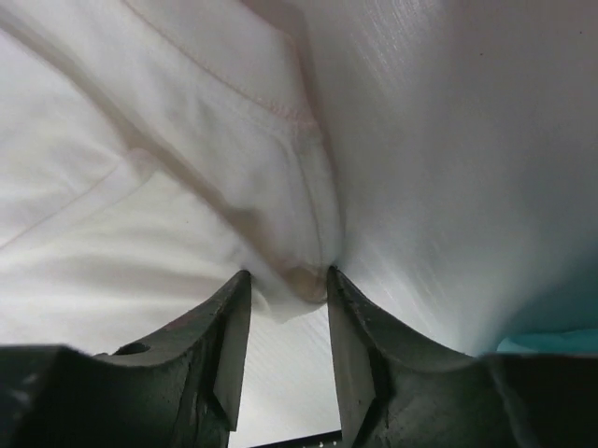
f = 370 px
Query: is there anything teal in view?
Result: Yes, at the lower right
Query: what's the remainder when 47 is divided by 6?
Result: The remainder is 5, since 6 times 7 is 42.
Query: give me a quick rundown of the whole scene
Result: Two black gripper fingers reach in from the bottom of the frame, at the edge of a folded, creased white fabric. The fabric lies on a pale, plain surface. Something teal is partly visible at the lower right.
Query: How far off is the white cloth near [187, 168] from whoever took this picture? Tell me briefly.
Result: Looks like 0.127 m.
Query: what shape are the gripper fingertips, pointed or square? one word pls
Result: Pointed
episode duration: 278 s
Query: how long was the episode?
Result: 278 s
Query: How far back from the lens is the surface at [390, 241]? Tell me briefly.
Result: Somewhere near 0.135 m.
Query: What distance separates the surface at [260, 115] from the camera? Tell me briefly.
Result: Its depth is about 0.111 m.
